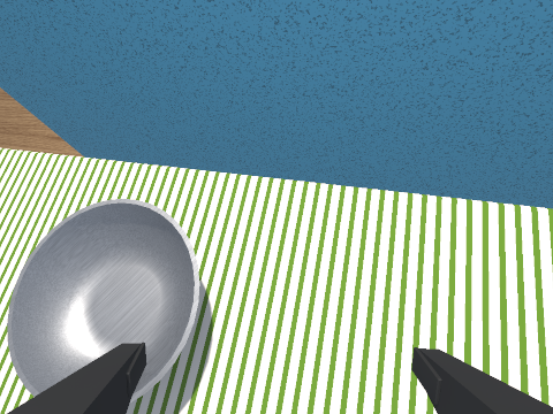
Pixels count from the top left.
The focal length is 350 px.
Relative to the jaws and in their own frame, the point at (368, 192) is 6.5 centimetres to the right, 4.6 centimetres up and 10.5 centimetres forward.
From the end effector fingertips to the bowl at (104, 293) it is 14.6 centimetres.
From the viewpoint of this photo, the point at (129, 286) is 23.4 centimetres away.
The Euclidean distance from the gripper fingertips to the point at (494, 8) is 41.2 centimetres.
